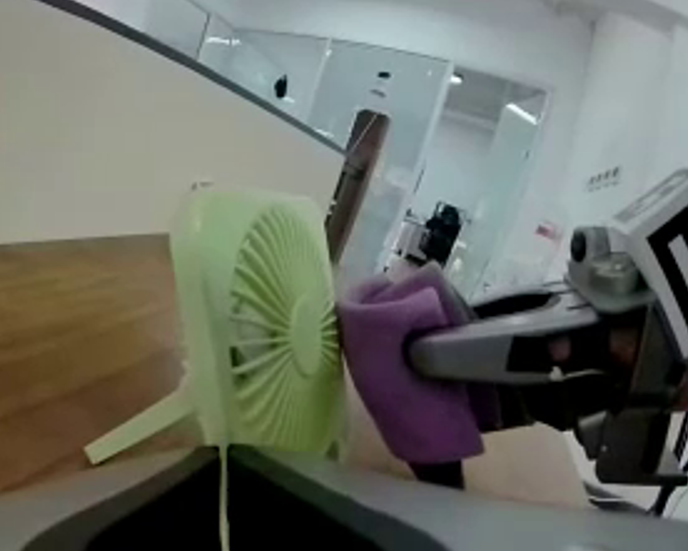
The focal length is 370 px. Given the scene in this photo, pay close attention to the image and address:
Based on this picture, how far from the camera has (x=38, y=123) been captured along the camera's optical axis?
277mm

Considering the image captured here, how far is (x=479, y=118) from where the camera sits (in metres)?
4.115

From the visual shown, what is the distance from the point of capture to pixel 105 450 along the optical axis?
0.484ft

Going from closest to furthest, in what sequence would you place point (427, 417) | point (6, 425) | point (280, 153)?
1. point (6, 425)
2. point (427, 417)
3. point (280, 153)

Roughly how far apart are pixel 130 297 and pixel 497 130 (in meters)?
4.239

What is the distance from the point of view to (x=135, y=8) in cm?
261.4

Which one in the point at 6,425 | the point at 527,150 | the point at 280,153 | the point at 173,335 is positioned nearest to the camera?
the point at 6,425

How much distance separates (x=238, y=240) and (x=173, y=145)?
0.450m

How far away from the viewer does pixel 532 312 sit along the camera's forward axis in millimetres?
206

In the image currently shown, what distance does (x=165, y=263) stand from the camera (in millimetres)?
428

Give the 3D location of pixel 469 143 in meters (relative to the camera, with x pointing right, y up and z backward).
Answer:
(1.437, 1.431, -4.162)

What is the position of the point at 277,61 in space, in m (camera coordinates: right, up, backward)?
(-0.627, 2.414, -3.842)

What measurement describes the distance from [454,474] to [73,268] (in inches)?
14.76

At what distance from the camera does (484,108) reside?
13.229 feet

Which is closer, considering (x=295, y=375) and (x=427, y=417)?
(x=295, y=375)

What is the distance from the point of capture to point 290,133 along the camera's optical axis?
83.9 centimetres

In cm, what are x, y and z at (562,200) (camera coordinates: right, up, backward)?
(164.0, 53.1, -277.3)

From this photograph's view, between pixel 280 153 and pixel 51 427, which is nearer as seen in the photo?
pixel 51 427

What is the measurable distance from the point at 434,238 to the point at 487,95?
64.63 inches

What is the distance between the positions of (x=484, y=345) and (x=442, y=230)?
4.445 metres

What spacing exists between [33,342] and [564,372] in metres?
0.316

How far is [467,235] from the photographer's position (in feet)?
13.306

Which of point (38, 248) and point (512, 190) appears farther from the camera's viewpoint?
point (512, 190)
